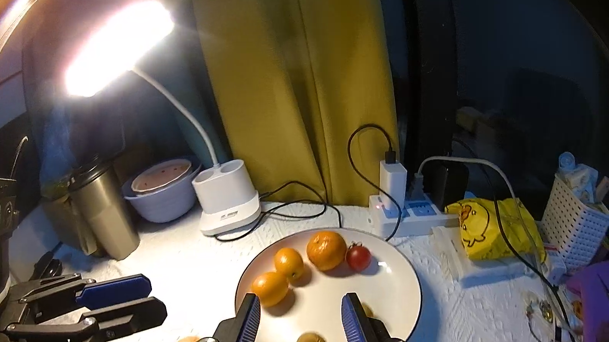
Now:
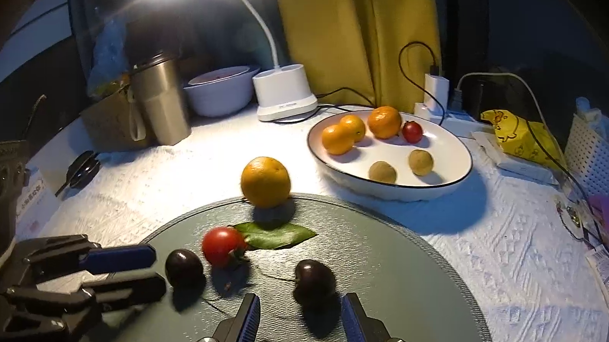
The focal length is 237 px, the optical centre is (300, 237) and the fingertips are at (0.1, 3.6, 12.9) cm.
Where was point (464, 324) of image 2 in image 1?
out of view
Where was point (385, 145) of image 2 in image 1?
[327, 280]
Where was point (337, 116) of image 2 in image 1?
[273, 248]
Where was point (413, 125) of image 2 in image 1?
[359, 251]
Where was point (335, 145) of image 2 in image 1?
[266, 300]
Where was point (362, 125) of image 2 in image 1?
[299, 263]
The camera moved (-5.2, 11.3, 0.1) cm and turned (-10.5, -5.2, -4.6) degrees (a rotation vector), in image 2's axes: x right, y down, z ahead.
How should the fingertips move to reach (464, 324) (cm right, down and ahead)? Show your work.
Same point in image 1: out of view, so can't triangulate
Depth by eye ≈ 11.5 cm
Right of the camera ≈ 10.3 cm
Down from the camera ≈ 5.5 cm
From the fingertips = (right, down, depth) - fingertips = (10.3, 5.5, 11.5) - (0.1, 3.6, 12.9) = (10.2, 1.9, -1.4) cm
Between the fingers? no
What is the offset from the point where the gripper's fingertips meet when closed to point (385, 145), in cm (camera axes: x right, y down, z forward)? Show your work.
Same point in image 1: (327, 280)
Lens distortion: too large to triangulate
Depth by eye ≈ 25.5 cm
Right of the camera ≈ 10.1 cm
Down from the camera ≈ -10.9 cm
From the fingertips = (right, down, depth) - fingertips = (10.1, -10.9, 25.5) - (0.1, 3.6, 12.9) = (10.0, -14.5, 12.6) cm
Between the fingers? no
